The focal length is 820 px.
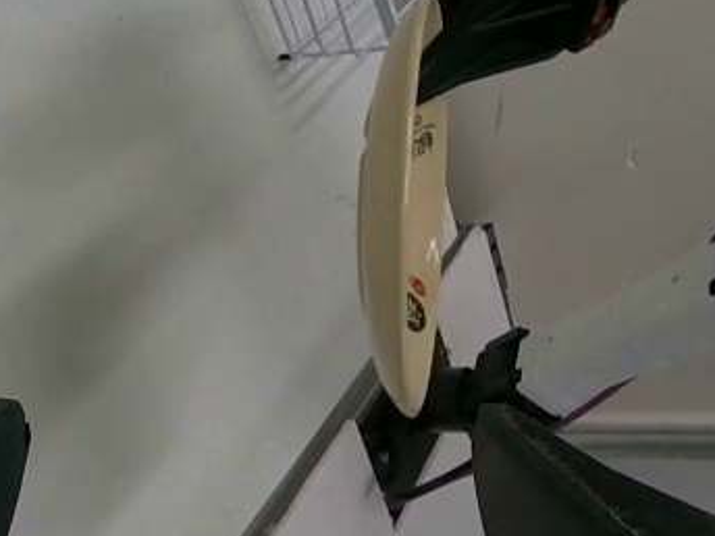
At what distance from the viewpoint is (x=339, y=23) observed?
2.497ft

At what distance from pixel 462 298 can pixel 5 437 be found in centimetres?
82.7

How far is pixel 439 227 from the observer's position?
1.272 ft

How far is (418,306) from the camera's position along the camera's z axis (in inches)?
14.29

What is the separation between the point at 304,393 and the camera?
0.646 metres

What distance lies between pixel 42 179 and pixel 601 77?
2.095 ft

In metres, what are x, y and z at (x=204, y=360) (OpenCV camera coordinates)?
(-0.104, 0.063, 0.543)

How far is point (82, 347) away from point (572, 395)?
0.399m

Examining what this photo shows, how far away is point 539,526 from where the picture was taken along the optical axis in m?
0.111

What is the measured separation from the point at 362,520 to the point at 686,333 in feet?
0.990

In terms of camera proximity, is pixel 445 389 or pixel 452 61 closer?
pixel 452 61

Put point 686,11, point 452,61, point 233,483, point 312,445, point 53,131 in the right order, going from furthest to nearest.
point 686,11 > point 312,445 > point 233,483 > point 53,131 > point 452,61

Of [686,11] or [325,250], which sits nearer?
[325,250]

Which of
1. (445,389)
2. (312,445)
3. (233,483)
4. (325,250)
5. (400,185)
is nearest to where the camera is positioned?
(400,185)

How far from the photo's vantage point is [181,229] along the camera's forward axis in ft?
1.758

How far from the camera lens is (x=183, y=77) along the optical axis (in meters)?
0.556

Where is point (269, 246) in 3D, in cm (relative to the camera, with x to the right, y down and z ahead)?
(-6.9, -1.6, 62.5)

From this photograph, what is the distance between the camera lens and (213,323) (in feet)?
1.818

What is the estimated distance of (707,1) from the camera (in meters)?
0.823

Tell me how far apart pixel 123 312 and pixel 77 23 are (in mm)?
172

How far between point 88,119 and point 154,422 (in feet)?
0.614

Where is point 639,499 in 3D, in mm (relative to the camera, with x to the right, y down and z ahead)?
(33, 27, 98)

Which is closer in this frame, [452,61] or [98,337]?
[452,61]
